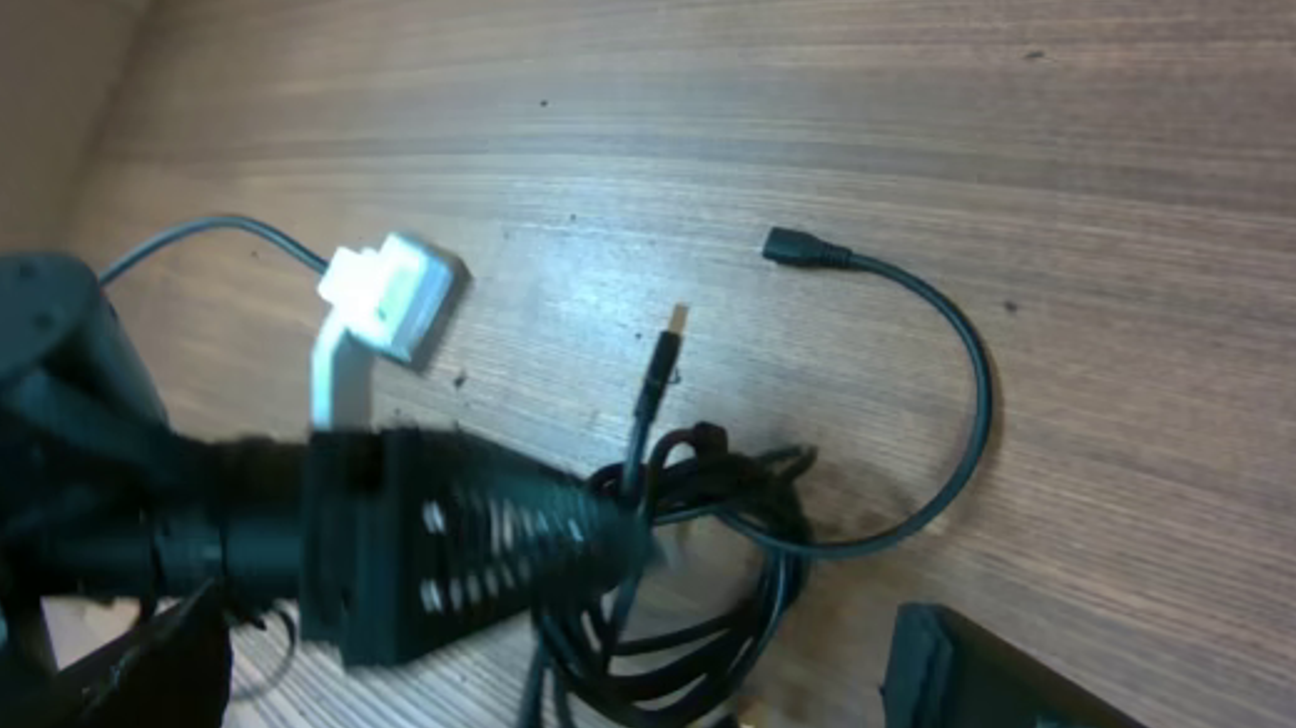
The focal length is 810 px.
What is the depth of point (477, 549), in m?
0.224
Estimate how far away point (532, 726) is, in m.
0.373
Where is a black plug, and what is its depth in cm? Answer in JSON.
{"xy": [791, 248], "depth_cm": 37.1}
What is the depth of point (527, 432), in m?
0.434
